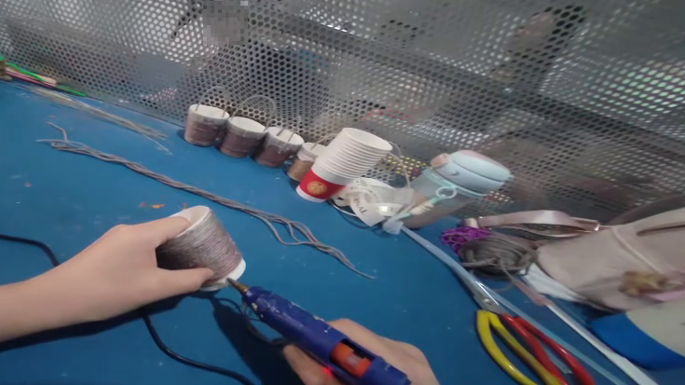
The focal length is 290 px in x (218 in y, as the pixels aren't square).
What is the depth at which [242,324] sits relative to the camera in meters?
0.234

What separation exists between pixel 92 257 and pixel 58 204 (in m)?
0.153

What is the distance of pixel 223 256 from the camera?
0.212m

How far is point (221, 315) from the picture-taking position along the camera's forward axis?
0.227 metres

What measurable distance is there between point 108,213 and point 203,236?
140 mm

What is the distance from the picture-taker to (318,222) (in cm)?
44.7

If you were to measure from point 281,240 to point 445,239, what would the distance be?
0.332 metres

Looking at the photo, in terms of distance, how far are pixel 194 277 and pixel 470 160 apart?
0.445m

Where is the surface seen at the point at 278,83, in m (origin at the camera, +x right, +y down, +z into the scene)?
(-0.171, -0.415, 0.862)

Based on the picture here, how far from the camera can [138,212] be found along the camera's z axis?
10.36 inches

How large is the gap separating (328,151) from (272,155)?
108 mm

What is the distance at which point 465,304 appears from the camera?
1.488 feet

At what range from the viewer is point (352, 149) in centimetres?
43.8

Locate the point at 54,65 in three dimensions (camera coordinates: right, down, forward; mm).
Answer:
(-512, -333, 392)

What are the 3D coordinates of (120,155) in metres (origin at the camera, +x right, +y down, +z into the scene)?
(-0.287, -0.072, 0.322)

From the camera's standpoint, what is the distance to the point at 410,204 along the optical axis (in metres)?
0.531

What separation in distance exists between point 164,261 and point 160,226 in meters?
0.043

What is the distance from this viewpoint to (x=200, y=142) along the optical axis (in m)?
0.469
